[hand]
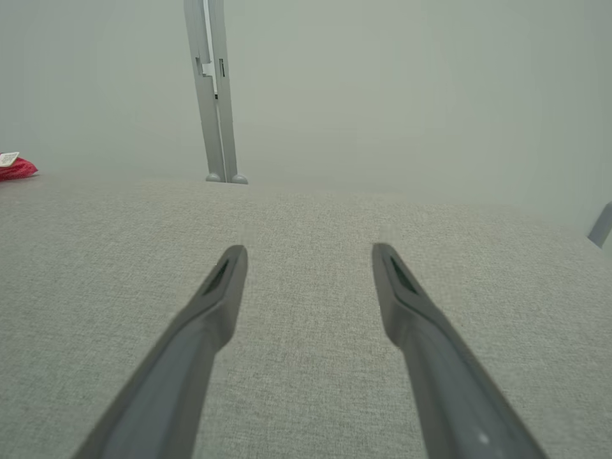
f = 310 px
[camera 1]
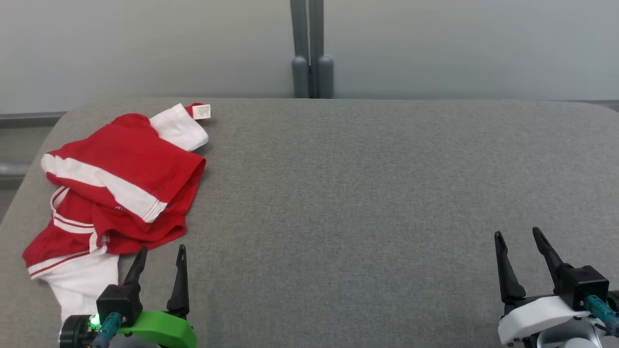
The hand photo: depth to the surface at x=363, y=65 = 647 millimetres
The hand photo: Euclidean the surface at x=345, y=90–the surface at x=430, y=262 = 496 millimetres
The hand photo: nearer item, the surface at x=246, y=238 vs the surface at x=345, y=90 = the surface at x=246, y=238
